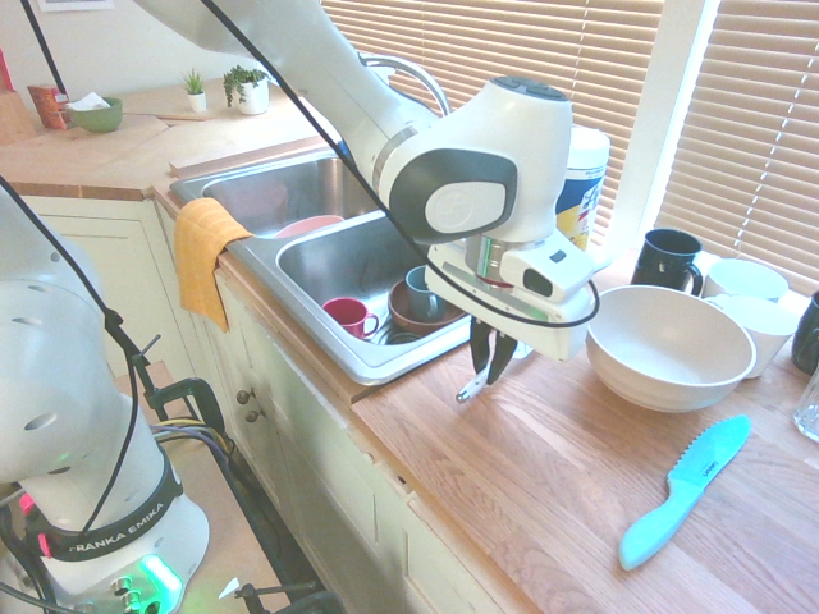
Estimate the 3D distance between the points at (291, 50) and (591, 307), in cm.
35.4
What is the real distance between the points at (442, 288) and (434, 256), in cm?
4.0
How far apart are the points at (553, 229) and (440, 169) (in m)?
0.151
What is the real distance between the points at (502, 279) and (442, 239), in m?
0.108
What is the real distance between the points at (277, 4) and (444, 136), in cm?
14.8
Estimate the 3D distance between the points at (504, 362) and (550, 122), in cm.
29.3
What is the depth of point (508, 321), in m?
0.541
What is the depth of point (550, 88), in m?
0.402
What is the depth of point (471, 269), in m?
0.552
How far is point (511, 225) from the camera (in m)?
0.461
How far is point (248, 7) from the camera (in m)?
0.293
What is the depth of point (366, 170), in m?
0.461
